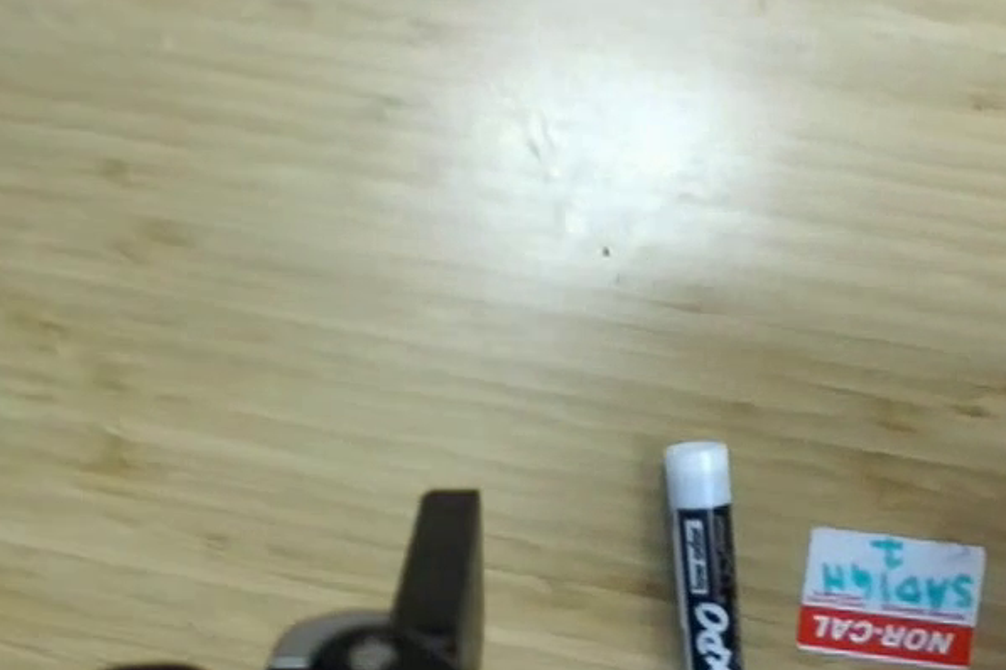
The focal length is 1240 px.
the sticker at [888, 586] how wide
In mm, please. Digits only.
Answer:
51
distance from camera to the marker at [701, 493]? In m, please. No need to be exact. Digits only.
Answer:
0.34
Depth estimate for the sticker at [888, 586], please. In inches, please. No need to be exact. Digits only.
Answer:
14
